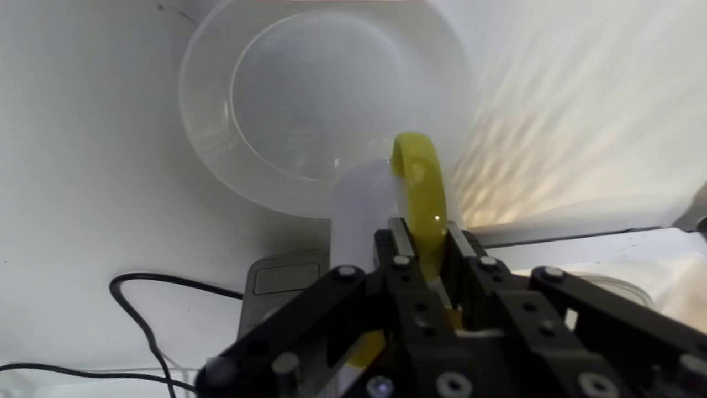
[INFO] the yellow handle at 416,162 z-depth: 6 inches
